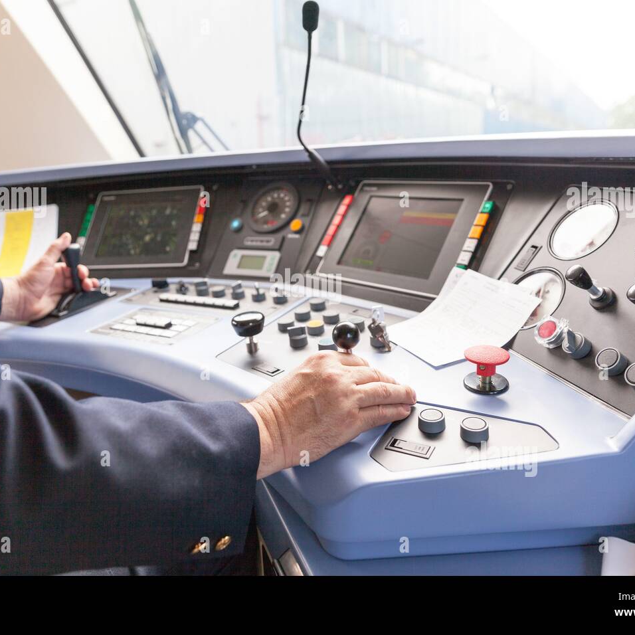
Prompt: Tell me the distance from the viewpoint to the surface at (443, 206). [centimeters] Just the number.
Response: 81.8

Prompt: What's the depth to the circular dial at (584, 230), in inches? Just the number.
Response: 25.6

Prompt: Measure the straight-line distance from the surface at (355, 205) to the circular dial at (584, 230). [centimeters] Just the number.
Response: 36.8

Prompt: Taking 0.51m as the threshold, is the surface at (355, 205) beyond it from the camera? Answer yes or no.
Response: yes

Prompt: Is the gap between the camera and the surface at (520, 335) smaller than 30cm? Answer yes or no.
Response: no

